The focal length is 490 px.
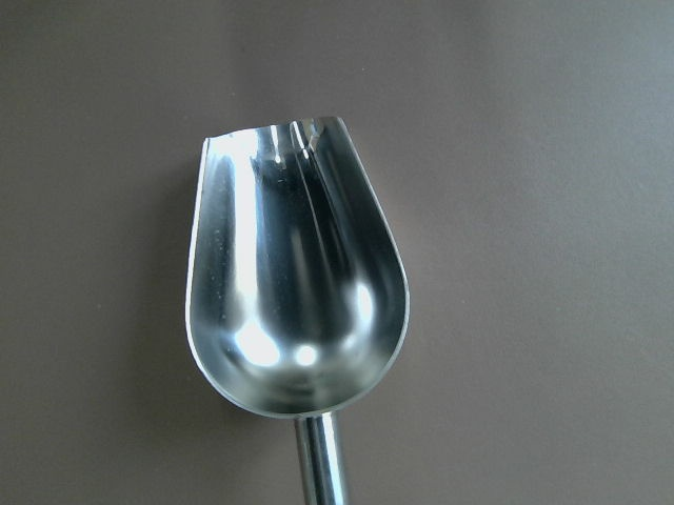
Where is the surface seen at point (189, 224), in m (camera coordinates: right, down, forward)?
(-0.079, -0.014, 0.258)

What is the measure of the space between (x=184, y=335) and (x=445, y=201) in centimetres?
15.2

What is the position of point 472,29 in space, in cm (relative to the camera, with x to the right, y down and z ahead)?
(7.2, -11.8, 26.0)

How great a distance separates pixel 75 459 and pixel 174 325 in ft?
0.279

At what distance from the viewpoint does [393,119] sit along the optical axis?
0.258 meters

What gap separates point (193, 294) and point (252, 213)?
5.0 centimetres

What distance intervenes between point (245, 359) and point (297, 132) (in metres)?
0.117

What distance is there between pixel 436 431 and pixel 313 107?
17.9 centimetres

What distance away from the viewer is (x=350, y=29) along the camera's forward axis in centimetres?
26.3

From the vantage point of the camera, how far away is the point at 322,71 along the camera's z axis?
262 mm

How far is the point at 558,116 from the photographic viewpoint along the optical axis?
0.831ft

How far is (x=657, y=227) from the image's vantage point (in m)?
0.246

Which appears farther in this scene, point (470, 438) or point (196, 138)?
point (196, 138)

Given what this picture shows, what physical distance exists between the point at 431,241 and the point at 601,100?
0.116 meters

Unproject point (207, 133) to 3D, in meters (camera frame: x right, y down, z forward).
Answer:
(-0.070, -0.064, 0.262)

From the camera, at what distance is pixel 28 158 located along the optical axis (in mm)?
266

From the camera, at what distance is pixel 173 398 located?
25.1 centimetres

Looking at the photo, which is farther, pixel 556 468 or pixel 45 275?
pixel 45 275

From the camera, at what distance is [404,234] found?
0.826ft

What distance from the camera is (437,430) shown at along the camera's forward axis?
0.795ft
